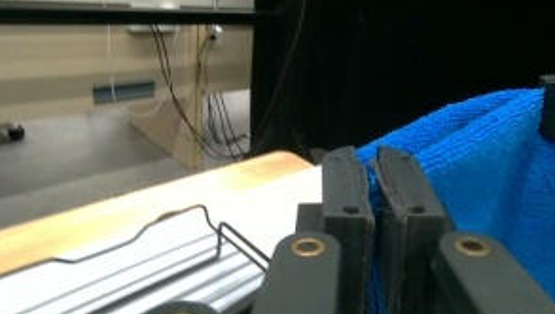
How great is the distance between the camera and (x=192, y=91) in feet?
5.39

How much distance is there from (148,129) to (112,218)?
1524 mm

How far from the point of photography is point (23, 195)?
1497 millimetres

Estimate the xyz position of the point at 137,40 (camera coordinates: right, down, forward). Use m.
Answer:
(-0.463, -0.391, 1.431)

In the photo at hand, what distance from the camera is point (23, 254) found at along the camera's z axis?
41.8 centimetres

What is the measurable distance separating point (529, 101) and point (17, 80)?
1406 millimetres

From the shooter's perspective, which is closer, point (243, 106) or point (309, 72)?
point (309, 72)

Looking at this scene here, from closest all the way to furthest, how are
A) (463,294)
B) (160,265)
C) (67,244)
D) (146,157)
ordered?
(463,294) < (160,265) < (67,244) < (146,157)

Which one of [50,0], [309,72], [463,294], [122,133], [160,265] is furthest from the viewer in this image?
[122,133]

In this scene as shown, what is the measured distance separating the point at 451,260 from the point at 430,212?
0.01 m

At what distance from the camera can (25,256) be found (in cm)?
41.6

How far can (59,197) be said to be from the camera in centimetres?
151.1

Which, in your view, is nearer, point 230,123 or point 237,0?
point 237,0

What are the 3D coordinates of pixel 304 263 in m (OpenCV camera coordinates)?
(0.004, 0.017, 0.064)

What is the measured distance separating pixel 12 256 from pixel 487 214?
42.8cm

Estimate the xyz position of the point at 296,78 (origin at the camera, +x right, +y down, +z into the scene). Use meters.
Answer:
(0.072, -0.281, 1.470)

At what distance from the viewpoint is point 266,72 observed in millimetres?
1484

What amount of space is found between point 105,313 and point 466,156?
1.044 feet

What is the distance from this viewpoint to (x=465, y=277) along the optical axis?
5.8 cm

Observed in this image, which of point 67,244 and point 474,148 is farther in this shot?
point 67,244

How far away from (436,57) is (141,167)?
48.12 inches

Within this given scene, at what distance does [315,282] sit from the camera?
6.0cm

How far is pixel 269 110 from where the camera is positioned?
152.5 cm
